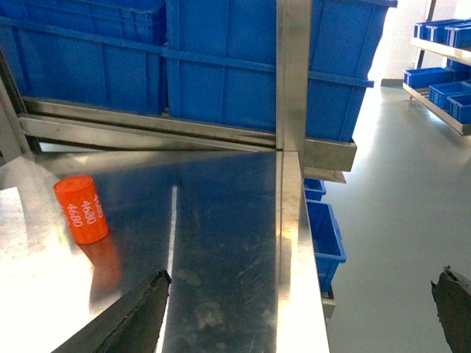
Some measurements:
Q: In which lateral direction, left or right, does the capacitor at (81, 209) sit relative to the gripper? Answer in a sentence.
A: In this image, the capacitor at (81, 209) sits on the gripper's left.
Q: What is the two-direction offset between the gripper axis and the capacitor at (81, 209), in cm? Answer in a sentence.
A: The sideways and vertical offset from the gripper's axis to the capacitor at (81, 209) is 26 centimetres to the left and 15 centimetres down.
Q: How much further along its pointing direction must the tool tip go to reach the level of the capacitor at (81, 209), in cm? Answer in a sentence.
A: In the pointing direction, the distance still to close between the jaws and the capacitor at (81, 209) is 29 centimetres.
